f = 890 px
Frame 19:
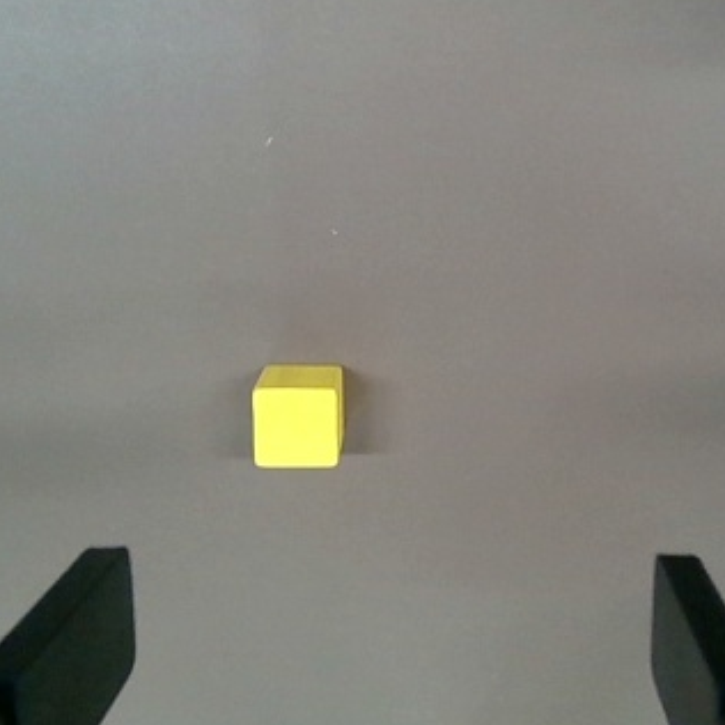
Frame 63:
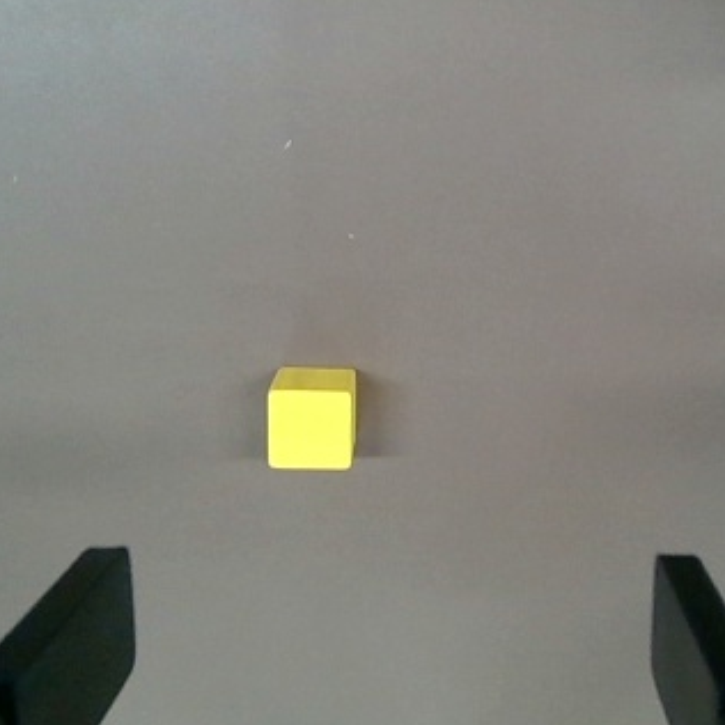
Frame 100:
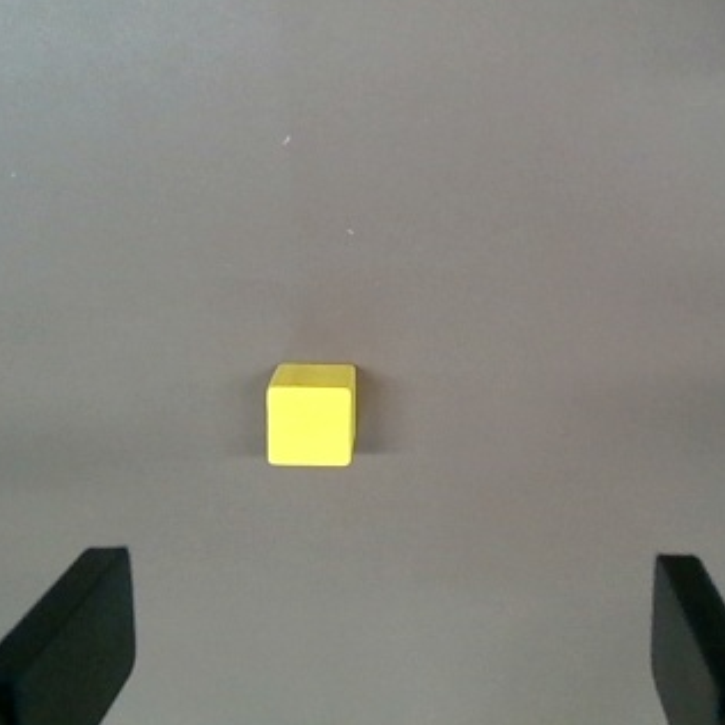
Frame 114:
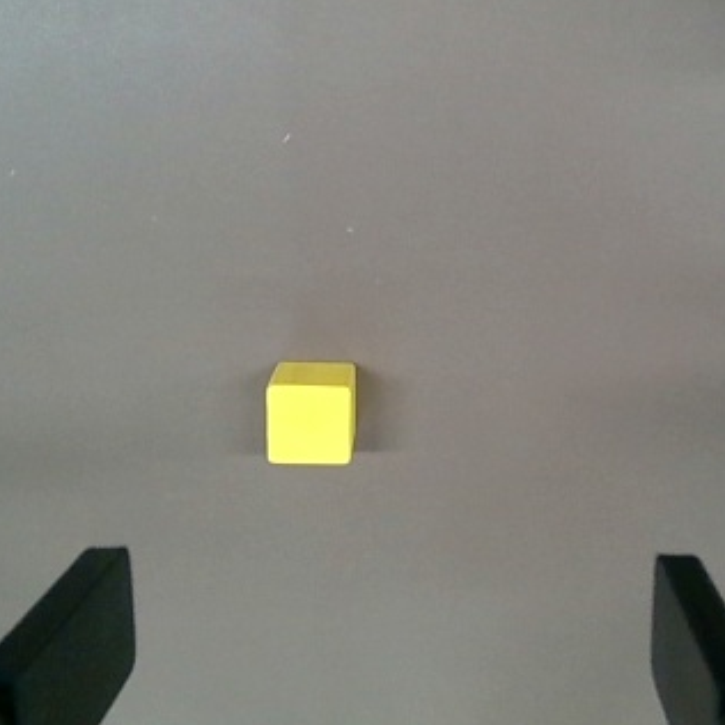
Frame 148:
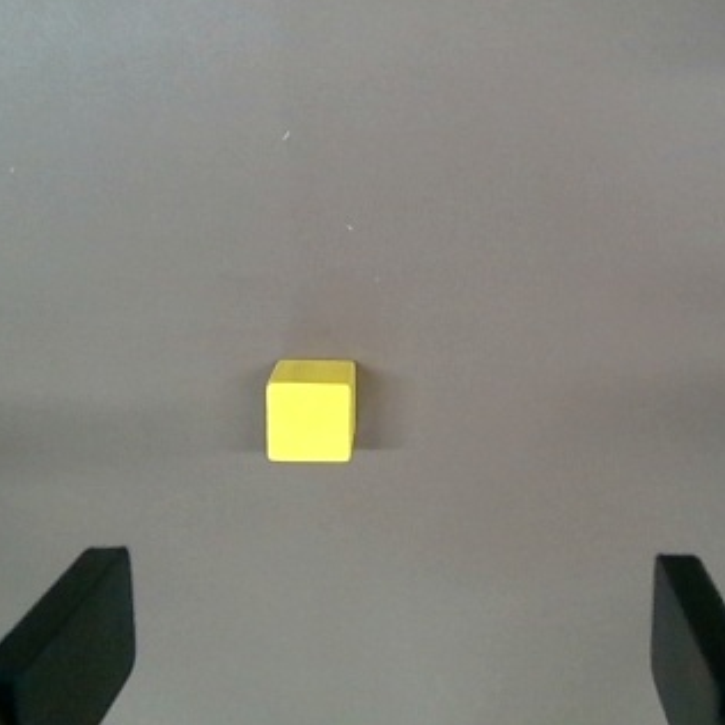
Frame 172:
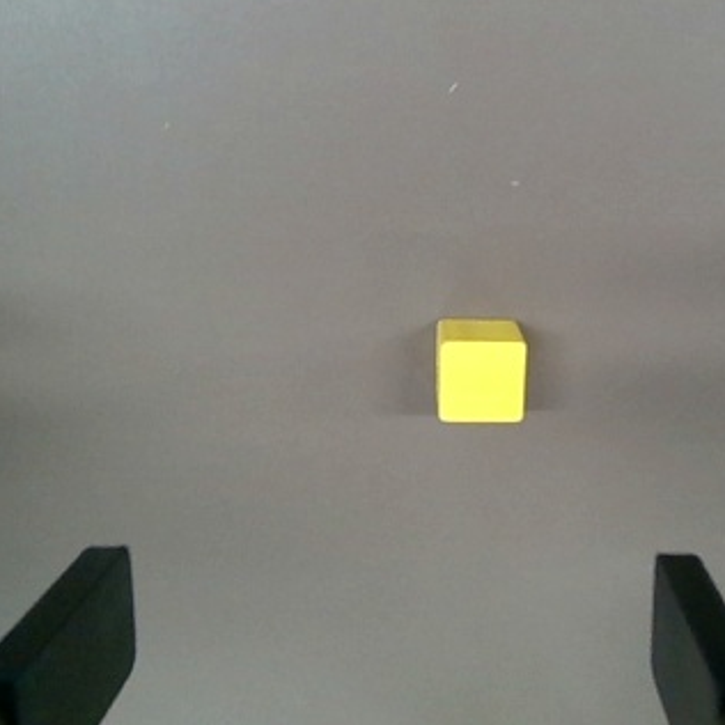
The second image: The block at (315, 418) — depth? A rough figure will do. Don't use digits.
Fifty-three centimetres
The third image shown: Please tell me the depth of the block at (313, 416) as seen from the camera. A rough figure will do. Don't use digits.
Fifty-three centimetres
